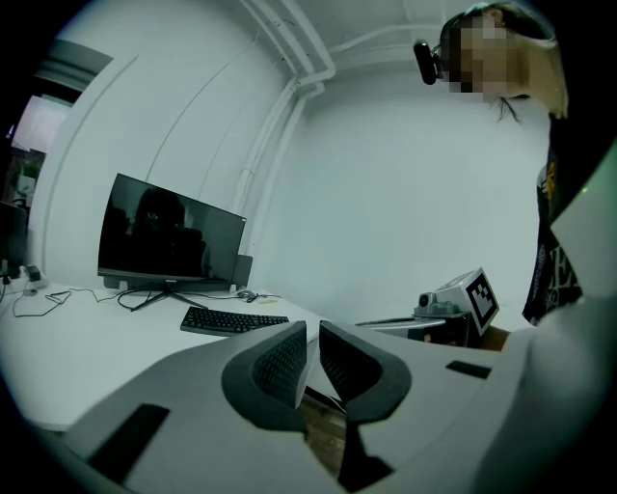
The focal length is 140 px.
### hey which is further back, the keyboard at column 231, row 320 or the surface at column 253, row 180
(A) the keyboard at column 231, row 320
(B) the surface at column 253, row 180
(B) the surface at column 253, row 180

